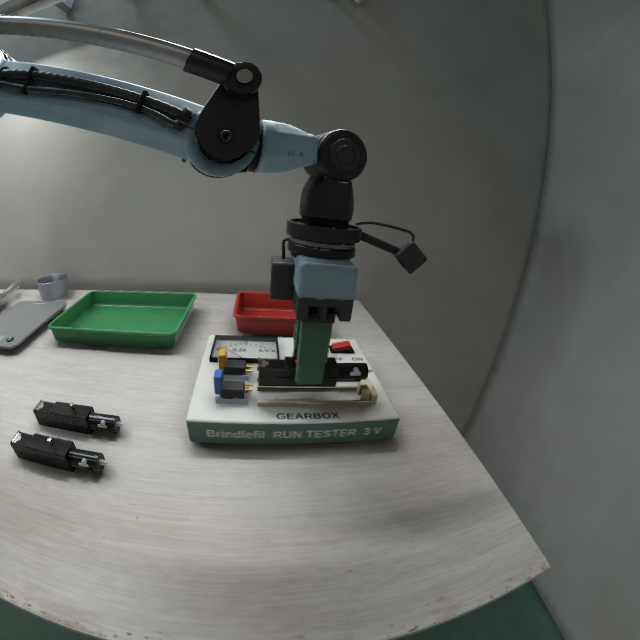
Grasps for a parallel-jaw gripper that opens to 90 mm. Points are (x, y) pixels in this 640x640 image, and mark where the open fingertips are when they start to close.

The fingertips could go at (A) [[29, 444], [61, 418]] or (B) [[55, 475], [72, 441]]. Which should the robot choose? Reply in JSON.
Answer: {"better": "B", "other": "finger_hits_object"}

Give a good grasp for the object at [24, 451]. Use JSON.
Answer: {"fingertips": [[42, 480], [63, 433]]}

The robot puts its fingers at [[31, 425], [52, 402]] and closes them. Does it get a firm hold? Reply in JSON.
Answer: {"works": false, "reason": "off_balance"}

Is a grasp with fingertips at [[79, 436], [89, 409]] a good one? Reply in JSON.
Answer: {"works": true}

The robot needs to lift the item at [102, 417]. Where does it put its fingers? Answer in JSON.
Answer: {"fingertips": [[63, 440], [95, 405]]}

